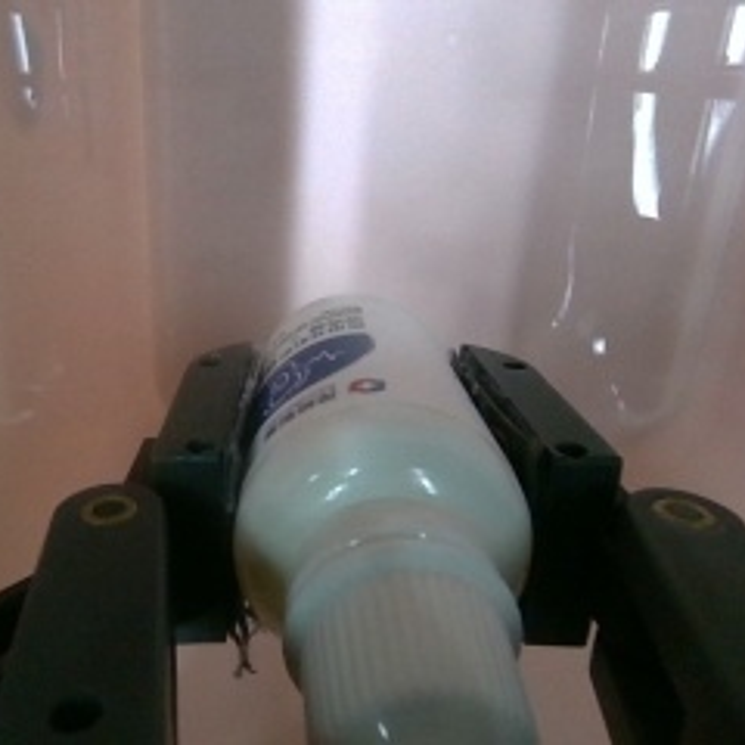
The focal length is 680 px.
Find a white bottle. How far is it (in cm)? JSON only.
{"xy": [383, 535], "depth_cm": 6.3}
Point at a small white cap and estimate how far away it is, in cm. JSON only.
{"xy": [405, 619], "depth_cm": 5.6}
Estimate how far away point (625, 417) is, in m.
0.18
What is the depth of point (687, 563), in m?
0.06
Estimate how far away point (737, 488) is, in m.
0.19
